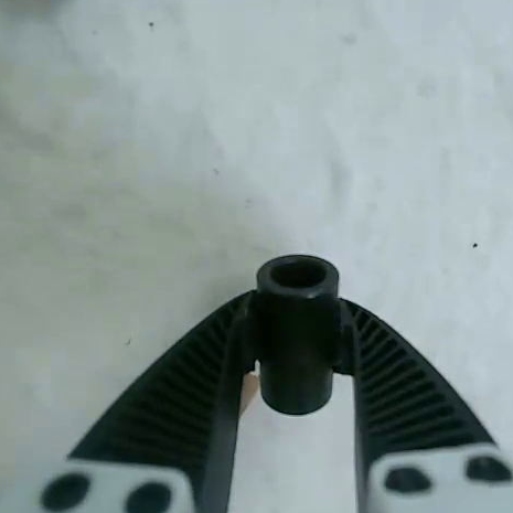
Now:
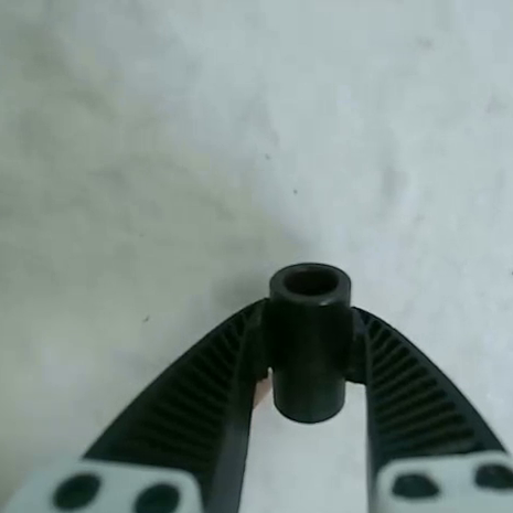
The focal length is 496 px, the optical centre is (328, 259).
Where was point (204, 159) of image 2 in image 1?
[157, 183]
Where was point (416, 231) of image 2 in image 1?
[371, 220]
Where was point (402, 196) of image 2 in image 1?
[352, 189]
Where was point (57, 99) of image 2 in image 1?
[11, 149]
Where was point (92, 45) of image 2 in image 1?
[35, 93]
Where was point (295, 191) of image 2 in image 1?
[248, 200]
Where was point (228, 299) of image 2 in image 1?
[202, 313]
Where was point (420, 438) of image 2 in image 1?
on the gripper
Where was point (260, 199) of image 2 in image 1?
[216, 212]
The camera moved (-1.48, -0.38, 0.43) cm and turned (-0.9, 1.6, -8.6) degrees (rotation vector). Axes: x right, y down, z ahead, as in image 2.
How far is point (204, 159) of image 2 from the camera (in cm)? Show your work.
In image 1: (157, 183)
Lens distortion: small
With the camera's turn undone = (157, 183) rotated by (0.9, -1.6, 8.6) degrees = (155, 148)
Disparity in x = 155 − 204 = -49 px
Pixels from centre = 155 − 328 = -173 px
Depth = (focal length × move right − pixels from centre × move ahead) ÷ disparity = (496 × (-1.48) − (-173) × 0.43) ÷ (-49) = (-734.08 − (-74.39)) ÷ (-49) = -659.69 ÷ (-49) = 13.5 cm
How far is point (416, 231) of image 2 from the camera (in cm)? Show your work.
In image 1: (371, 220)
Lens distortion: small
With the camera's turn undone = (371, 220) rotated by (0.9, -1.6, 8.6) degrees = (363, 218)
Disparity in x = 363 − 416 = -53 px
Pixels from centre = 363 − 328 = 35 px
Depth = (focal length × move right − pixels from centre × move ahead) ÷ disparity = (496 × (-1.48) − 35 × 0.43) ÷ (-53) = (-734.08 − 15.05) ÷ (-53) = -749.13 ÷ (-53) = 14.1 cm
